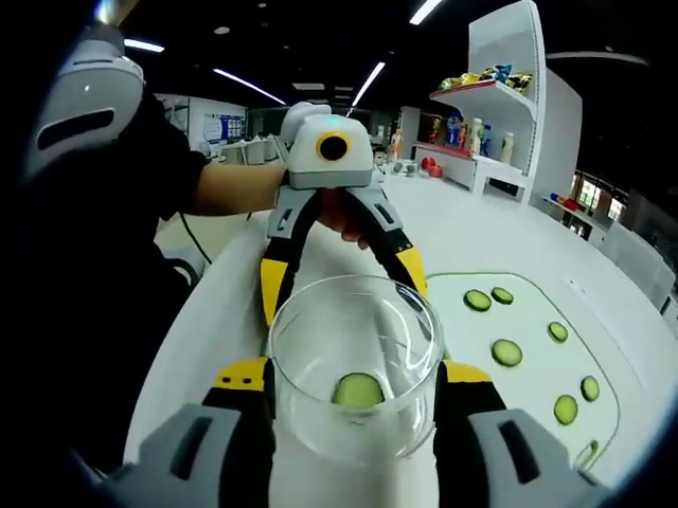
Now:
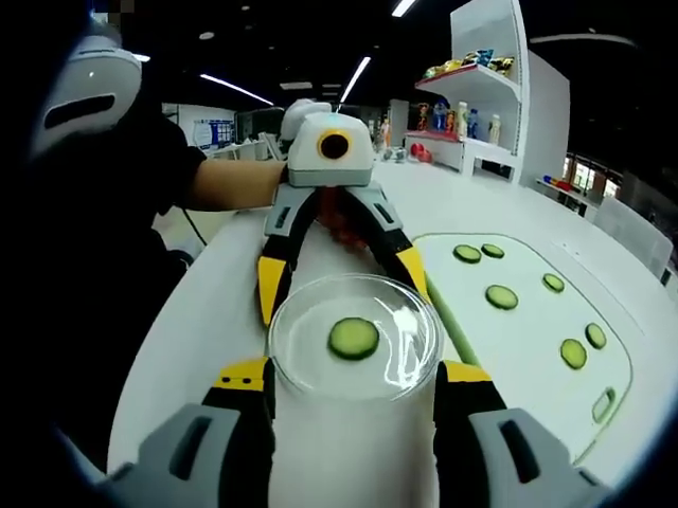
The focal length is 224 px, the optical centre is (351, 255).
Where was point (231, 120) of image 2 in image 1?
[242, 116]
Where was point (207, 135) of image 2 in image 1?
[216, 130]
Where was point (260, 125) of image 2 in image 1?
[270, 123]
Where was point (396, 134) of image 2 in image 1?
[407, 145]
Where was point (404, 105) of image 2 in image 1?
[415, 113]
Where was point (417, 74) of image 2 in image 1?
[433, 84]
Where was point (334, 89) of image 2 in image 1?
[346, 92]
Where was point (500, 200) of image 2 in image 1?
[510, 226]
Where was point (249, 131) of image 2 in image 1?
[259, 129]
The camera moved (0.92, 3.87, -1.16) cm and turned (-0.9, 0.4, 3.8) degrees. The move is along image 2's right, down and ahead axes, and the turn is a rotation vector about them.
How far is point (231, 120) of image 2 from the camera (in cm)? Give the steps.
Same point in image 1: (242, 116)
Lens distortion: too large to triangulate
Depth ≈ 558.6 cm
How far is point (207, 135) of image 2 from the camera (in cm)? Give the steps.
Same point in image 1: (216, 130)
Lens distortion: too large to triangulate
Depth ≈ 497.2 cm
